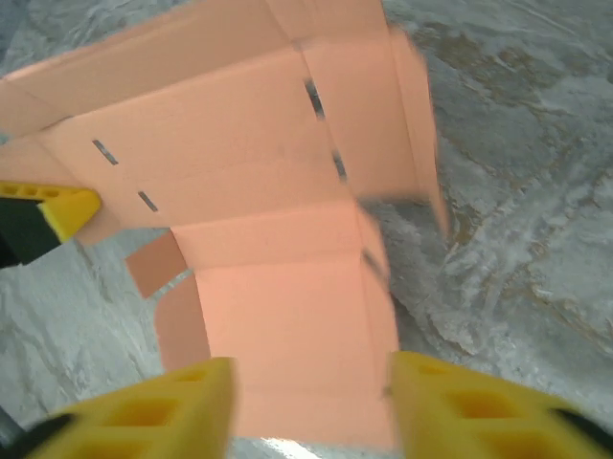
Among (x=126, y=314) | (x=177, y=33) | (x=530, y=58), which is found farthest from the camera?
(x=126, y=314)

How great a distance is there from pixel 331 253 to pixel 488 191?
0.125 m

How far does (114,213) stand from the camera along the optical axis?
29.2cm

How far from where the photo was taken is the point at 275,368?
28.5 centimetres

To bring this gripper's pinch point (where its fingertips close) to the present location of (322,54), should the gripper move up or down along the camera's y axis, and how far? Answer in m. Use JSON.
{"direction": "up", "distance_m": 0.117}

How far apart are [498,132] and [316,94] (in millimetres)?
167

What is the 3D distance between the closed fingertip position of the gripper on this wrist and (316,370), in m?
0.193

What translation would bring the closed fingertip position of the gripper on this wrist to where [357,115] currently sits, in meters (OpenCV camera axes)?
(0.025, -0.094, 0.098)

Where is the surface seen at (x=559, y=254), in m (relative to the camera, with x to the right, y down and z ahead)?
(0.169, 0.017, 0.249)

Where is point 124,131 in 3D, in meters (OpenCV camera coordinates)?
(-0.113, -0.060, 0.228)

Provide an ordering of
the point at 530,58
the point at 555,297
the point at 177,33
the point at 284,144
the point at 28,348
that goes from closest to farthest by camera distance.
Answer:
1. the point at 177,33
2. the point at 284,144
3. the point at 555,297
4. the point at 530,58
5. the point at 28,348

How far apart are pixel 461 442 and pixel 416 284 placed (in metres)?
0.233

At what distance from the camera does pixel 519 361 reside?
24.5cm

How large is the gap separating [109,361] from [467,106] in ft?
1.336

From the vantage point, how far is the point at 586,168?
0.830 ft

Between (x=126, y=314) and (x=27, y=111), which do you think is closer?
(x=27, y=111)

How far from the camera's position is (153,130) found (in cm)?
22.3

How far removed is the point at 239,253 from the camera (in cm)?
28.2

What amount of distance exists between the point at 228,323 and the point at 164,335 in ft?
0.161

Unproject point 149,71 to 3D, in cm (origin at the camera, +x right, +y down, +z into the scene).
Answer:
(-8.0, -8.1, 18.9)

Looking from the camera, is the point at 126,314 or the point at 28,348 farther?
the point at 28,348

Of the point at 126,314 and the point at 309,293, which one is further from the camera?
the point at 126,314

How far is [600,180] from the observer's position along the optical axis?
0.249 meters

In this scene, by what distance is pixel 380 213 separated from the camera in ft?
0.988

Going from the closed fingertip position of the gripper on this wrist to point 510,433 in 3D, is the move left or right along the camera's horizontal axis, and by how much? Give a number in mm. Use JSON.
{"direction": "right", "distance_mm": 31}

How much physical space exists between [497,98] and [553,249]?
0.399ft

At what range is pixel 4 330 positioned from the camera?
1.456ft
